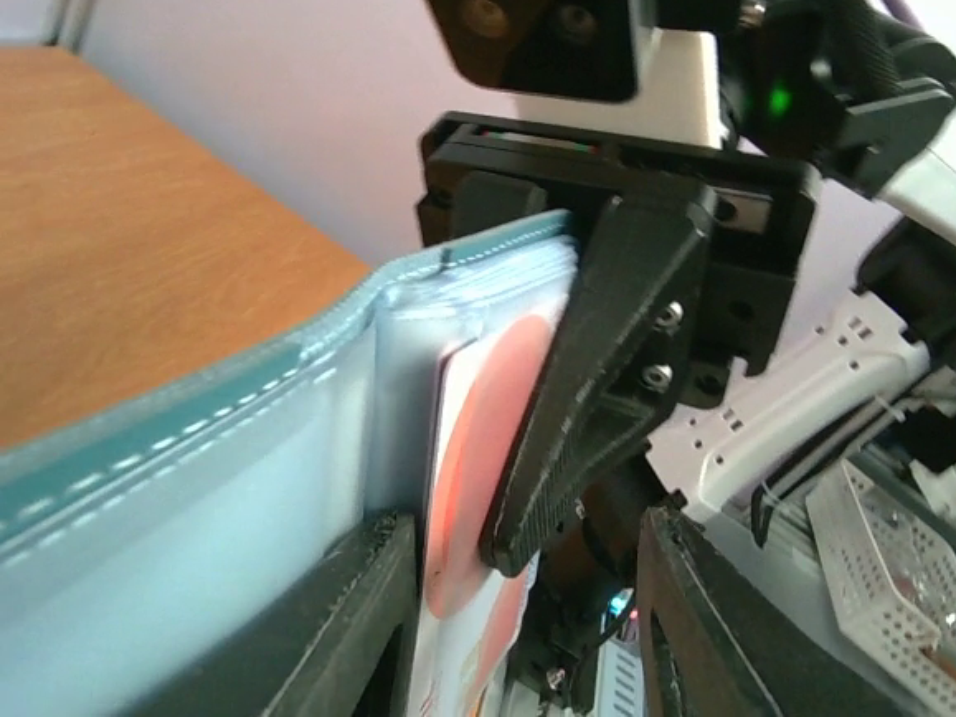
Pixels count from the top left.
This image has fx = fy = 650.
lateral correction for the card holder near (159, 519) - left: 1.3 inches
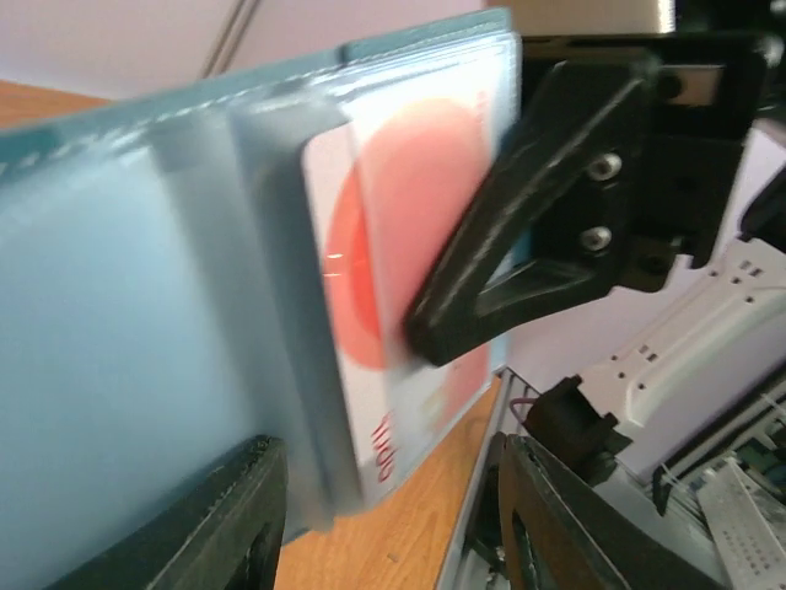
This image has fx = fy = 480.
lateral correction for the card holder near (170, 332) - left: 1.3 inches
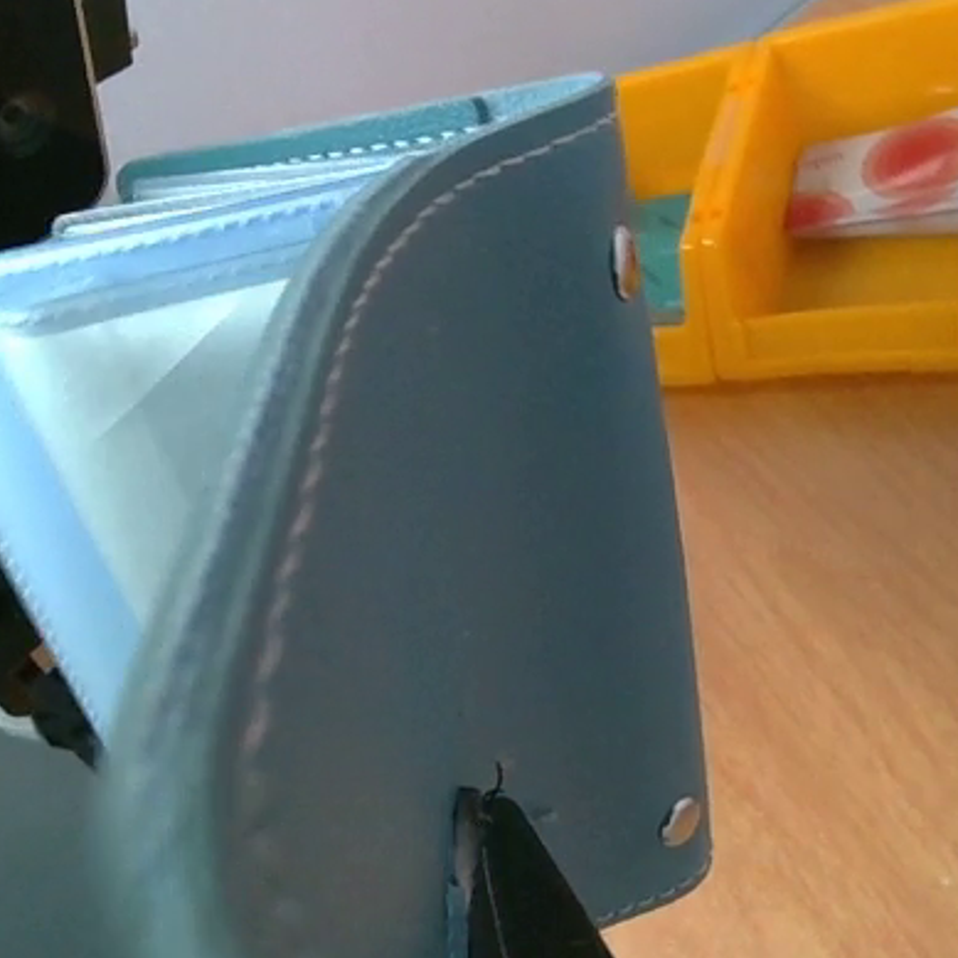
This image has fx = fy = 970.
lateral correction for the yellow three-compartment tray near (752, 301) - right: 5.9 inches
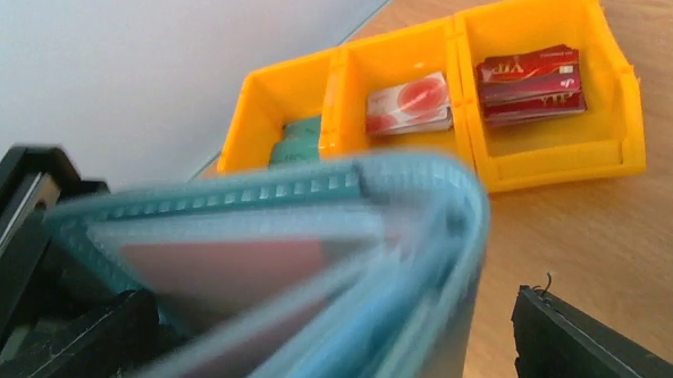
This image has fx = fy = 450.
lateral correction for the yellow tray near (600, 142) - right: 7.9 inches
